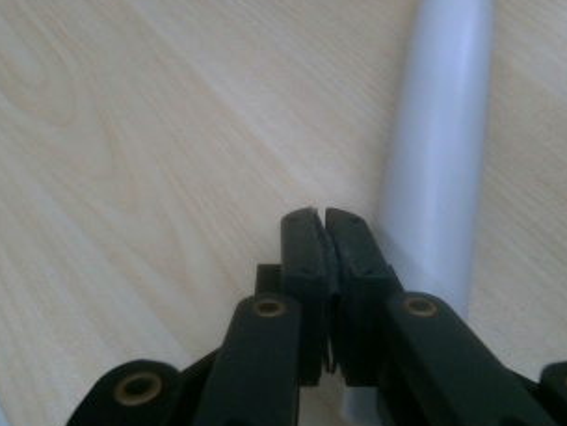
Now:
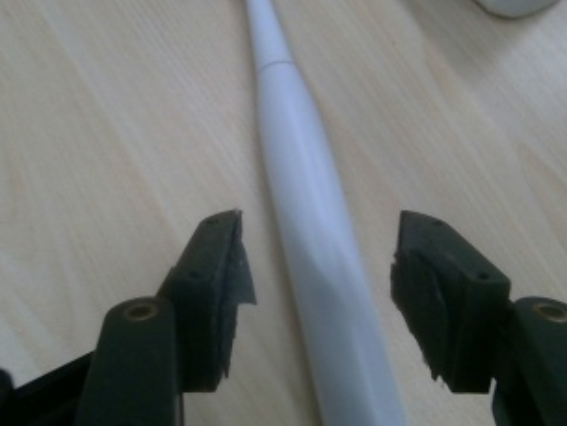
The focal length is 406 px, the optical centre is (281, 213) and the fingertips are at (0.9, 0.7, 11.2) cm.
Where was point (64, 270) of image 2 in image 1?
[168, 213]
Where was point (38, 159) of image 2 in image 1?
[129, 114]
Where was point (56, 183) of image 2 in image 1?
[150, 133]
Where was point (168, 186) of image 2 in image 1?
[263, 116]
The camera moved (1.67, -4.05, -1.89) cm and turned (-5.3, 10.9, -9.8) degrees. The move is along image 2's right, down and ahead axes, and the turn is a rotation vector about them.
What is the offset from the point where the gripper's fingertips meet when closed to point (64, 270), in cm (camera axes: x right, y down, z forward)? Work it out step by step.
Same point in image 1: (168, 213)
Lens distortion: small
Corrected for the turn = (168, 213) rotated by (5.3, -10.9, 9.8) degrees = (83, 146)
Shift in y = 146 - 270 = -124 px
Pixels from centre = 146 - 213 = -67 px
Depth = (focal length * move down - pixels from centre * move ahead) / shift = (406 * (-4.05) - (-67) * (-1.89)) / (-124) = (-1644.3 - 126.63) / (-124) = -1770.93 / (-124) = 14.3 cm
Right of the camera = (x - centre x) * depth / focal length = (64 - 281) * 14.3 / 406 = -7.6 cm
Down from the camera = (y - centre y) * depth / focal length = (270 - 213) * 14.3 / 406 = 2.0 cm
Offset = (right, down, depth) - fingertips = (-7.6, 2.0, 14.3) - (0.9, 0.7, 11.2) = (-8.5, 1.3, 3.1) cm
Between the fingers? no
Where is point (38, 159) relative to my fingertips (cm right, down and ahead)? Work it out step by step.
Same point in image 1: (129, 114)
Lens distortion: small
Corrected for the turn = (129, 114) rotated by (5.3, -10.9, 9.8) degrees = (52, 27)
Shift in y = 27 - 159 = -132 px
Pixels from centre = 27 - 213 = -186 px
Depth = (focal length * move down - pixels from centre * move ahead) / shift = (406 * (-4.05) - (-186) * (-1.89)) / (-132) = (-1644.3 - 351.54) / (-132) = -1995.84 / (-132) = 15.1 cm
Right of the camera: about -9.2 cm
Down from the camera: about -2.1 cm
Offset = (right, down, depth) - fingertips = (-9.2, -2.1, 15.1) - (0.9, 0.7, 11.2) = (-10.1, -2.8, 3.9) cm
Between the fingers? no
